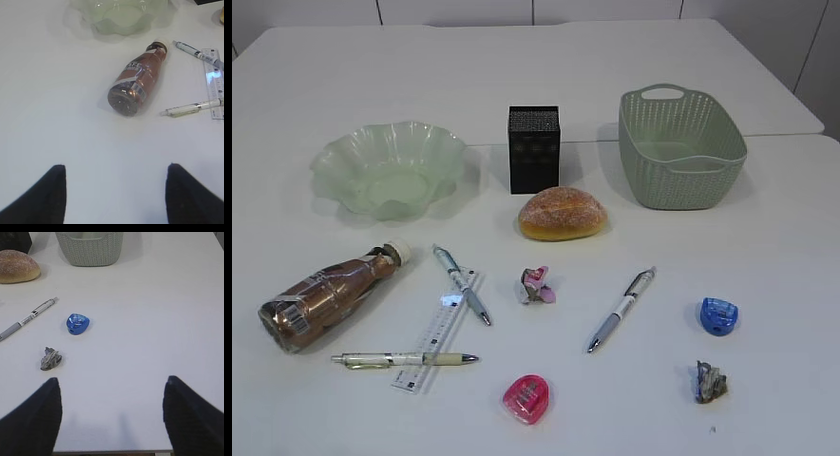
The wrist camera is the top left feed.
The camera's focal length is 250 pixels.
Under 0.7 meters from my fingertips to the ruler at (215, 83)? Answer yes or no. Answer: Yes.
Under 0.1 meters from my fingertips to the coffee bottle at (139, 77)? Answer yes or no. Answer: No.
